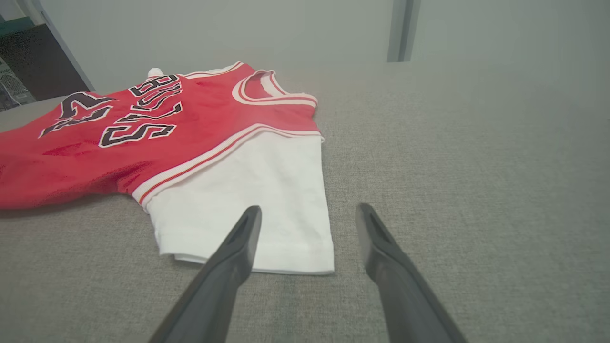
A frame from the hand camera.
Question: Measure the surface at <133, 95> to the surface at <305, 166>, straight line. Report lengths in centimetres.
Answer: 27.6

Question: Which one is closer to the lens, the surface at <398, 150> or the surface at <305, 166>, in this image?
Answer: surface at <305, 166>

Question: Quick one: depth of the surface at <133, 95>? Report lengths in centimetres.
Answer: 29.6

